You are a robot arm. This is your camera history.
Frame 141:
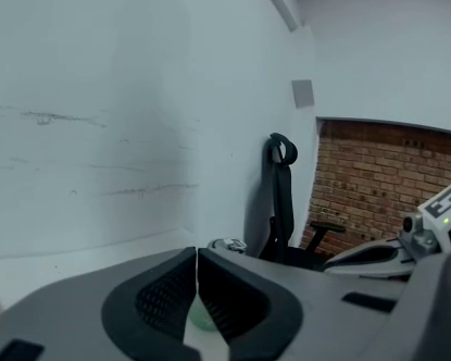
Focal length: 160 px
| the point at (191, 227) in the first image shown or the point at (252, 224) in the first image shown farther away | point at (252, 224) in the first image shown |
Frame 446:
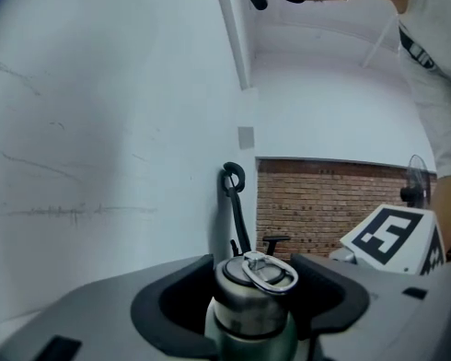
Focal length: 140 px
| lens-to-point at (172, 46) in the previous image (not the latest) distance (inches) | 14 |
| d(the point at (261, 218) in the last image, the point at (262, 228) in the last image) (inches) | 5 |
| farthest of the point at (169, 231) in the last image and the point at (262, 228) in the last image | point at (262, 228) in the last image |
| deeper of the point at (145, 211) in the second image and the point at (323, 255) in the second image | point at (323, 255) in the second image |
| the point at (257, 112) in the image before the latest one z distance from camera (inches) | 30 |
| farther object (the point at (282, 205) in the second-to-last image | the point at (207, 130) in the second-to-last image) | point at (282, 205) in the second-to-last image |
